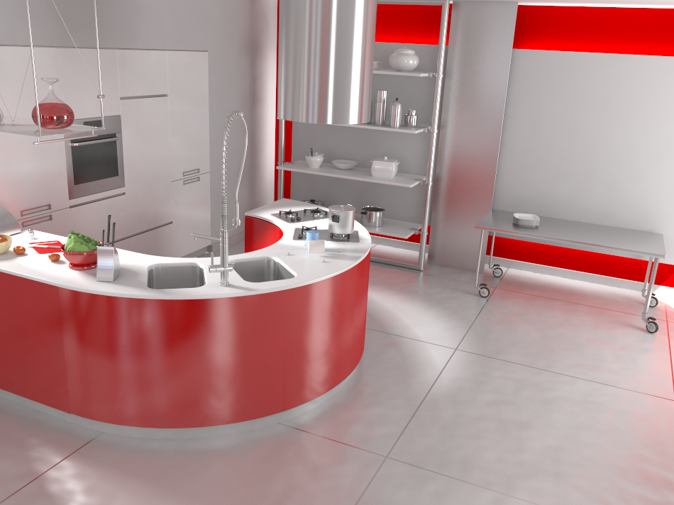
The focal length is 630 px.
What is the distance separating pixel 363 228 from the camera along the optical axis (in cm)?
460

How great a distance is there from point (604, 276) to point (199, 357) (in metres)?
4.50

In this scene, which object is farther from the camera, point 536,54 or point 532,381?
point 536,54

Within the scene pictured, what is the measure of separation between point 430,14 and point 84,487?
5.28 metres

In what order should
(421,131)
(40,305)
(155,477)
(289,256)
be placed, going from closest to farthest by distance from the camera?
(155,477) → (40,305) → (289,256) → (421,131)

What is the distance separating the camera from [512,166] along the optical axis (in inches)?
240

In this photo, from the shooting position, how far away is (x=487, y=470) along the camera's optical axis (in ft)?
11.1

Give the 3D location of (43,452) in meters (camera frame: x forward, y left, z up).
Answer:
(3.37, 1.56, -1.06)

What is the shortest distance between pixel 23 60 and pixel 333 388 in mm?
3010

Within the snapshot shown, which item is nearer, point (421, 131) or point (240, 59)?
point (421, 131)

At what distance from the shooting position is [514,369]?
4.50 metres

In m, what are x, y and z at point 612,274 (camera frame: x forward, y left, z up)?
(6.25, -2.75, -0.22)

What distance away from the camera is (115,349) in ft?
10.9

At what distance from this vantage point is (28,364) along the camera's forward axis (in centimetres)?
360

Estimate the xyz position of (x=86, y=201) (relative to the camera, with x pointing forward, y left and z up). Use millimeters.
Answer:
(4974, 1975, 399)

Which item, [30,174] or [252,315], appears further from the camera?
[30,174]

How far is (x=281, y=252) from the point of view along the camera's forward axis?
13.1ft

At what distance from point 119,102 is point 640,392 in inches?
176

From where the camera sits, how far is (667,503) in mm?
3202

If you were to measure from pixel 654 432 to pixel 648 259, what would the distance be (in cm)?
243

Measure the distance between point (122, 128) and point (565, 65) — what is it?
3911mm

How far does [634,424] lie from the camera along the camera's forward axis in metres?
3.89

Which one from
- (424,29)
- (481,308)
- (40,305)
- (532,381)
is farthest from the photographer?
(424,29)
